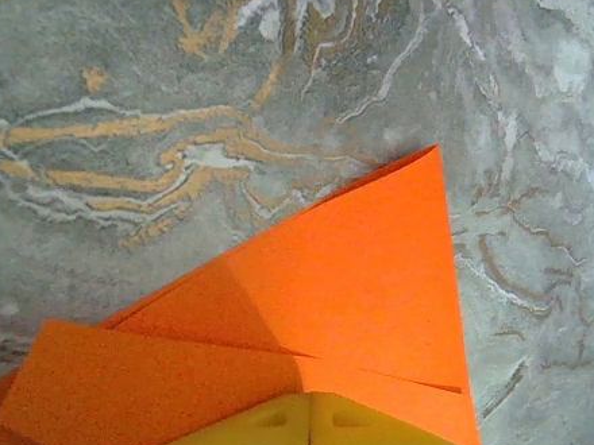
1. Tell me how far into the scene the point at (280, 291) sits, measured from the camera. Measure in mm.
85 millimetres
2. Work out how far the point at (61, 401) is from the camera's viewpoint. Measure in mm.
63 millimetres
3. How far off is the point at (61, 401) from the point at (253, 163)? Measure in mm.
41 millimetres
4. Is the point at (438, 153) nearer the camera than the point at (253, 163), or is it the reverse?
the point at (253, 163)
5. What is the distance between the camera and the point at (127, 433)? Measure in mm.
68 millimetres
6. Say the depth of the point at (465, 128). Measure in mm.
116 millimetres
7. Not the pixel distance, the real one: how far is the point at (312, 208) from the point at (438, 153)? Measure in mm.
34 millimetres
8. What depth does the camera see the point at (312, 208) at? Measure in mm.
89 millimetres
